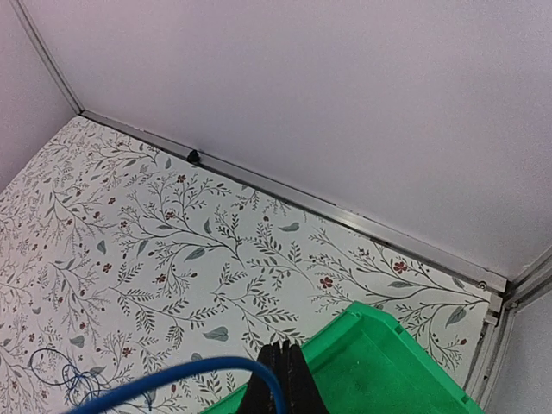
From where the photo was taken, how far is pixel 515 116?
17.2cm

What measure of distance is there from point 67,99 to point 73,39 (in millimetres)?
362

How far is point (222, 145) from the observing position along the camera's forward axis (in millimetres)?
476

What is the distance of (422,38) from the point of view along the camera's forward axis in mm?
178

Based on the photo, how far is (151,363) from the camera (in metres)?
0.304

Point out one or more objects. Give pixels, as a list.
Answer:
- bright blue cable (172, 379)

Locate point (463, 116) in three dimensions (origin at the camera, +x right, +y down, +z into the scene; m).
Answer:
(0.156, -0.074, 0.205)

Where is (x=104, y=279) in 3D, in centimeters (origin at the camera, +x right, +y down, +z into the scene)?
(-26.3, 11.3, 38.7)

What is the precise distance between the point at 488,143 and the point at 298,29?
196 millimetres

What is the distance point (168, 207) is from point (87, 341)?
0.246m

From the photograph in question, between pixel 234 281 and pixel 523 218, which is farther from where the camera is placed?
pixel 234 281

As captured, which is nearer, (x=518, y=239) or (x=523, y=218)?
(x=523, y=218)

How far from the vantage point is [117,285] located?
377mm

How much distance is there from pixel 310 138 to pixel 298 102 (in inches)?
2.03

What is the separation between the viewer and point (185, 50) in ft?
1.104

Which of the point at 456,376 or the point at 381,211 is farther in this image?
the point at 381,211

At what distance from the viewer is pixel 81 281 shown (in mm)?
391

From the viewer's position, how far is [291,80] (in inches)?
11.31
